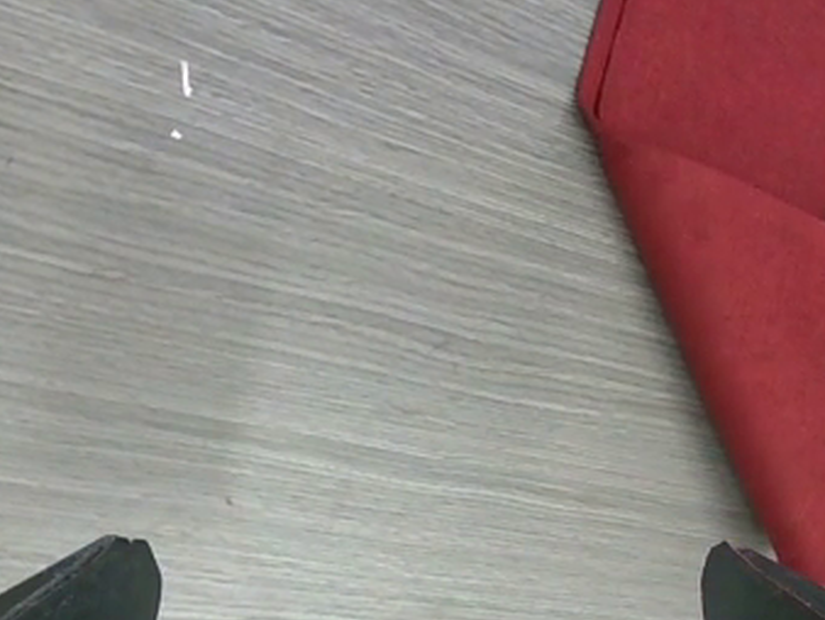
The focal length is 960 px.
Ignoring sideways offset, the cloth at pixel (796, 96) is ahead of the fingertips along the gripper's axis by 0.297m.
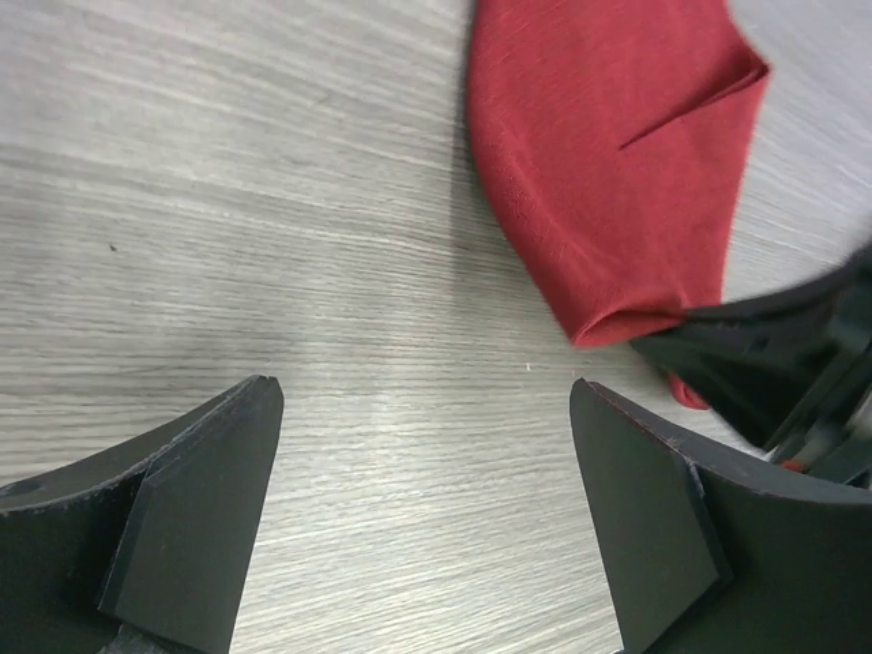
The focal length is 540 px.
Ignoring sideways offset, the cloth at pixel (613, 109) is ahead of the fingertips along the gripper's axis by 0.203m.
